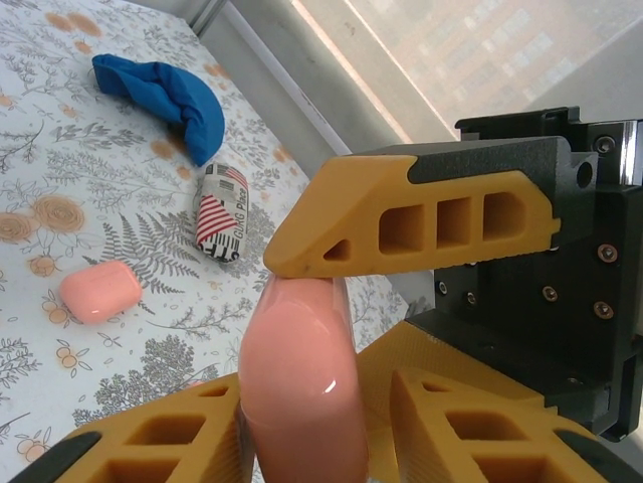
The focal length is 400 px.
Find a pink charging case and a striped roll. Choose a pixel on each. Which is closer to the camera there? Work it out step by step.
Pink charging case: at (300, 383), depth: about 6.5 cm
Striped roll: at (219, 213), depth: about 46.0 cm
Depths: 6.5 < 46.0
Answer: pink charging case
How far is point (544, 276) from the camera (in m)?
0.118
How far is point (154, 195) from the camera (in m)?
0.441
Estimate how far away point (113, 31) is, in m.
0.562
